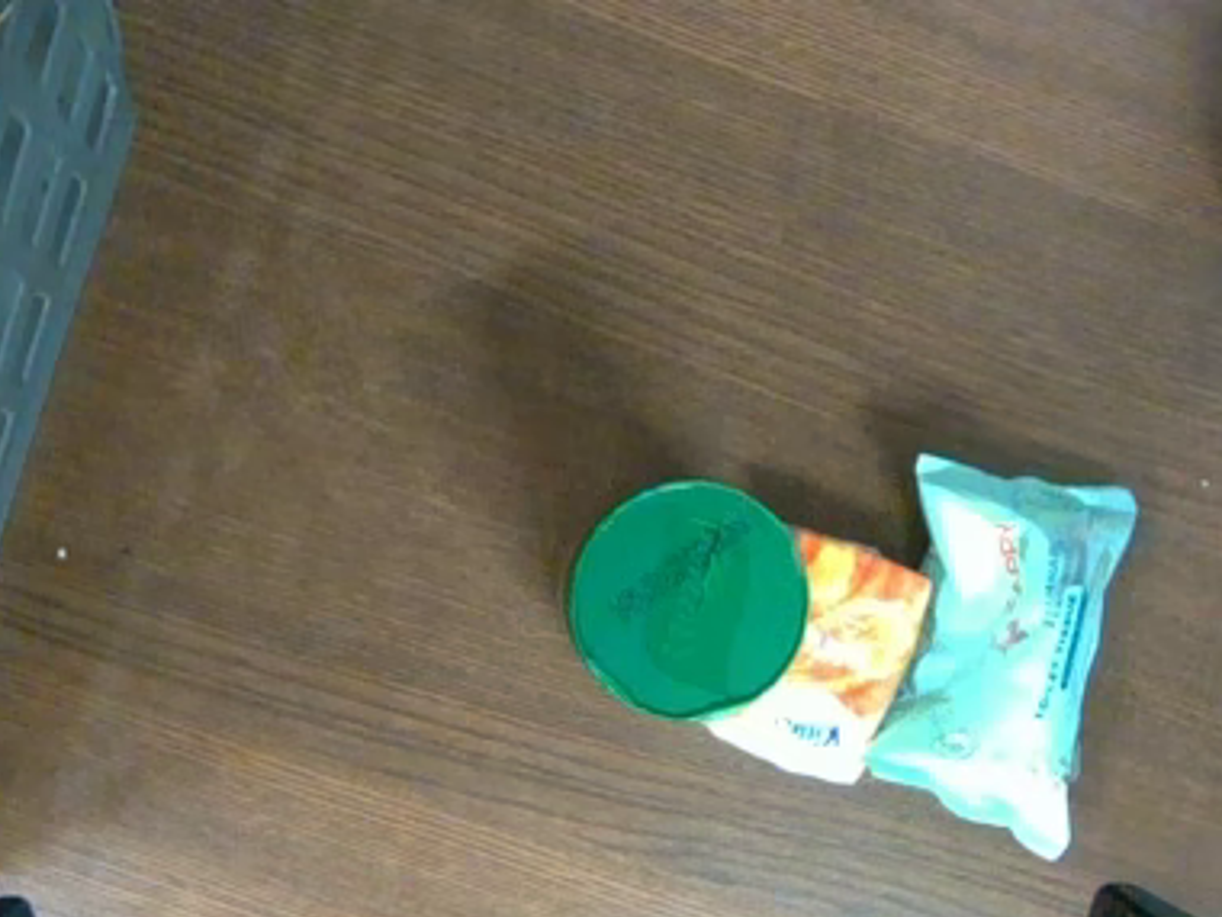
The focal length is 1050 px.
Suppose the arm on whichever side of the frame is closer handles the orange packet located at column 808, row 725. Is that the right-side arm?
Yes
Between the orange packet located at column 808, row 725 and the image centre, which has the smaller pixel x-coordinate, the centre or the object?
The centre
